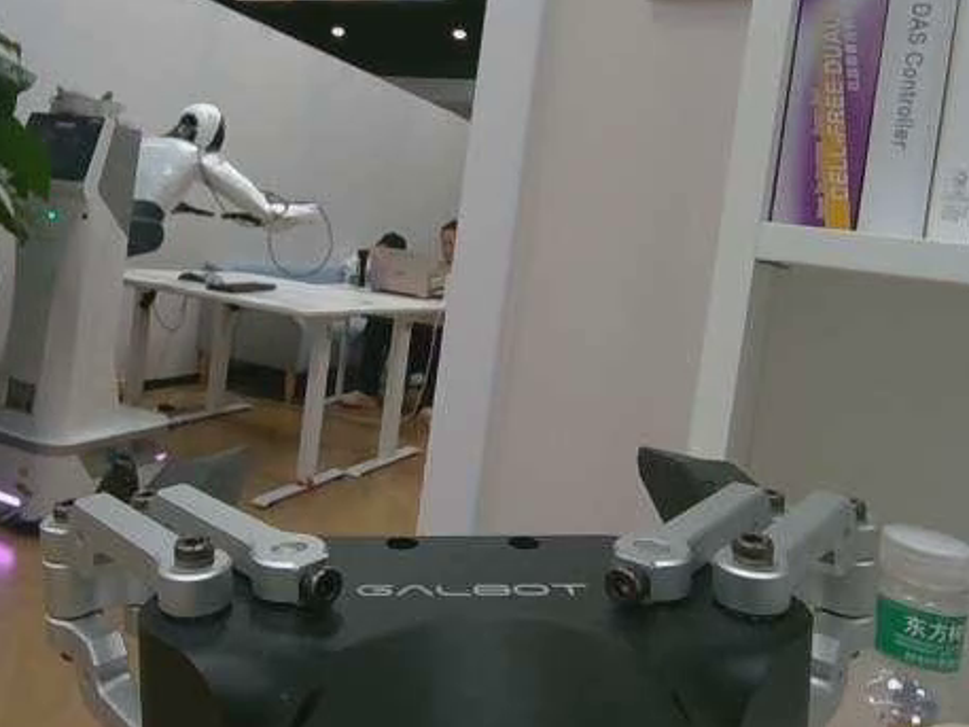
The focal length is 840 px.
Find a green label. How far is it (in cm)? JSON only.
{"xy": [919, 636], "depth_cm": 38.9}
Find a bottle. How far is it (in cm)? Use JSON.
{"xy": [904, 717], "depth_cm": 38.4}
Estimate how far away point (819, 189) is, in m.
0.447
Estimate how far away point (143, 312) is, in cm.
345.1
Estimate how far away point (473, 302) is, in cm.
71.8
